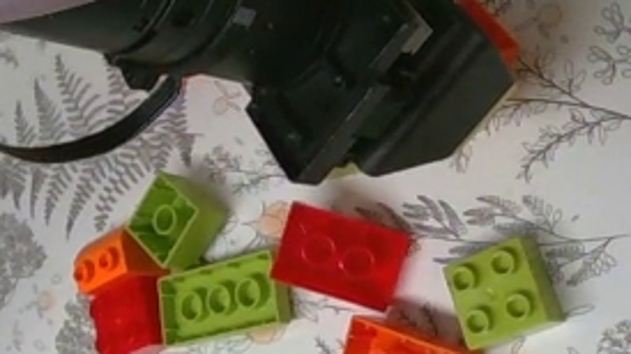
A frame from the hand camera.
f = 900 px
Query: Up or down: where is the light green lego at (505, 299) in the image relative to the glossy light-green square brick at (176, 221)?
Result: down
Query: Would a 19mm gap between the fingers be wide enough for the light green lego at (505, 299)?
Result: no
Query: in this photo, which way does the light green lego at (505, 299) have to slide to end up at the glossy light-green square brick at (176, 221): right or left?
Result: left
